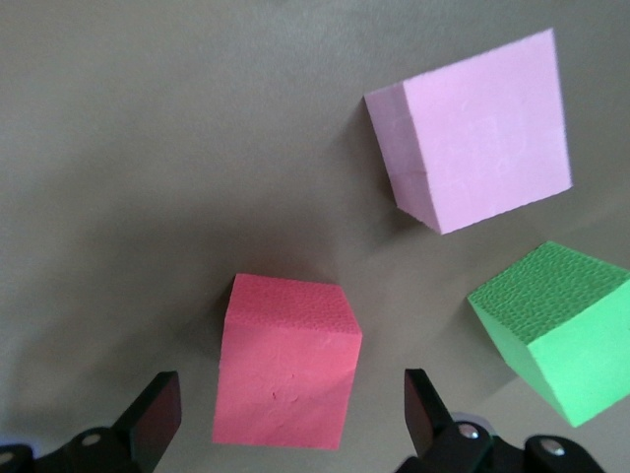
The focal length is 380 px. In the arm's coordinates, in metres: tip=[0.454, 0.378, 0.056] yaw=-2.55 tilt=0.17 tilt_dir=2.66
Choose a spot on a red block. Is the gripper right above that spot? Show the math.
Red block: pixel (284, 360)
Going straight down, the gripper lands at: (292, 376)
Error right in the image ≈ -0.003 m
Error up in the image ≈ 0.009 m
Image right, in the arm's axes = (cos(yaw), sin(yaw)) = (cos(-2.55), sin(-2.55)) = (-0.830, -0.558)
Image up, in the arm's axes = (-sin(yaw), cos(yaw)) = (0.558, -0.830)
Move = error right × image right + error up × image up = -0.003 × (-0.830, -0.558) + 0.009 × (0.558, -0.830) = (0.008, -0.006) m
New position = tip + move = (0.454, 0.378) + (0.008, -0.006) = (0.462, 0.372) m
Length of the move = √(0.008² + (-0.006)²) = 0.010 m
Lined up (within 0.02 m)? 0.010 < 0.02, so yes
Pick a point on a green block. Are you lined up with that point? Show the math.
Green block: pixel (561, 330)
Going straight down, the gripper lands at: (292, 376)
Error right in the image ≈ 0.125 m
Error up in the image ≈ 0.011 m
Image right, in the arm's axes = (cos(yaw), sin(yaw)) = (cos(-2.55), sin(-2.55)) = (-0.830, -0.558)
Image up, in the arm's axes = (-sin(yaw), cos(yaw)) = (0.558, -0.830)
Move = error right × image right + error up × image up = 0.125 × (-0.830, -0.558) + 0.011 × (0.558, -0.830) = (-0.098, -0.079) m
New position = tip + move = (0.454, 0.378) + (-0.098, -0.079) = (0.356, 0.299) m
Length of the move = √((-0.098)² + (-0.079)²) = 0.126 m
Lined up (within 0.02 m)? 0.126 ≥ 0.02, so no
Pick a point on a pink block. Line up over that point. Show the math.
Pink block: pixel (472, 128)
Going straight down, the gripper lands at: (292, 376)
Error right in the image ≈ 0.073 m
Error up in the image ≈ 0.102 m
Image right, in the arm's axes = (cos(yaw), sin(yaw)) = (cos(-2.55), sin(-2.55)) = (-0.830, -0.558)
Image up, in the arm's axes = (-sin(yaw), cos(yaw)) = (0.558, -0.830)
Move = error right × image right + error up × image up = 0.073 × (-0.830, -0.558) + 0.102 × (0.558, -0.830) = (-0.004, -0.125) m
New position = tip + move = (0.454, 0.378) + (-0.004, -0.125) = (0.450, 0.253) m
Length of the move = √((-0.004)² + (-0.125)²) = 0.125 m
Lined up before the move (within 0.02 m)? 0.125 ≥ 0.02, so no
